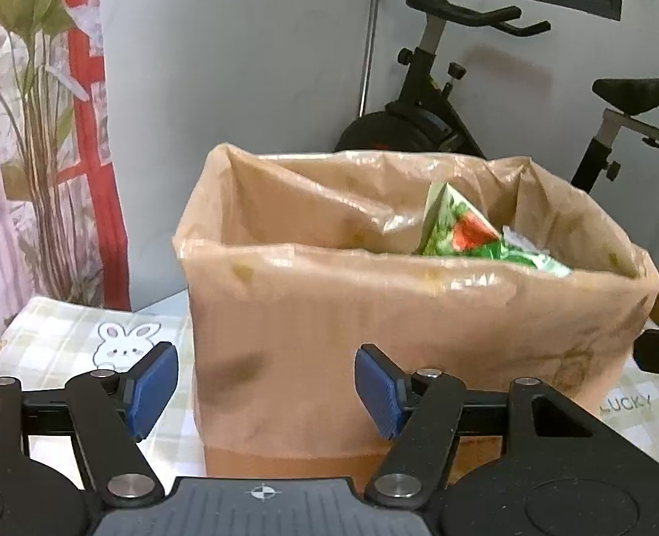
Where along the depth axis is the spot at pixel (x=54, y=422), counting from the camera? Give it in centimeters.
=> The spot at pixel (x=54, y=422) is at a depth of 8.2 centimeters.
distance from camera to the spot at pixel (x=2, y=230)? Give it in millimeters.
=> The distance from the camera to the spot at pixel (x=2, y=230) is 439 millimeters.
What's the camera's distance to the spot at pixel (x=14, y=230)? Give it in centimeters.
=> The distance from the camera to the spot at pixel (x=14, y=230) is 46.8 centimeters.
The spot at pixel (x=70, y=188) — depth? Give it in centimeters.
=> The distance between the lens and the spot at pixel (x=70, y=188) is 58.8 centimeters.
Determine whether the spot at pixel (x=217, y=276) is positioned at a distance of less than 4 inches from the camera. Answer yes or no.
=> No.
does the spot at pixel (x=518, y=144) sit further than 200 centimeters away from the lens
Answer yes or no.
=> No.
